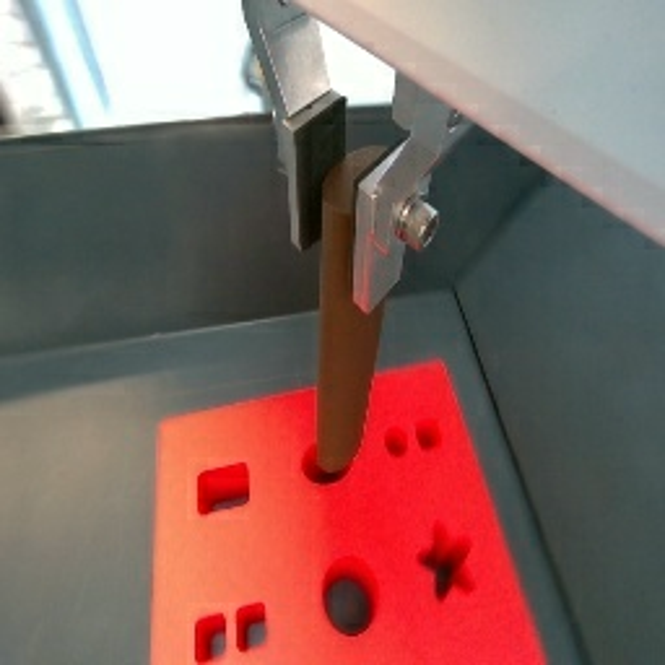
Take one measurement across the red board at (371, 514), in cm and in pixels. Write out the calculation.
Real size ≈ 23.1 cm
Edges: (157, 514), (494, 514)
Apparent size = 494 - 157 = 337 px
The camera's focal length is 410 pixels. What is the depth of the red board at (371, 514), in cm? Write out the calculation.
Distance = focal length × real size / apparent size = 410 × 23.1 / 337 = 28.1 cm
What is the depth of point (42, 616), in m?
0.286
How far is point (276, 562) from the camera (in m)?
0.261
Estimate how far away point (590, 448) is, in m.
0.306
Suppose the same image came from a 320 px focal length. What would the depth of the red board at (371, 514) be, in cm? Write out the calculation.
Distance = focal length × real size / apparent size = 320 × 23.1 / 337 = 21.9 cm
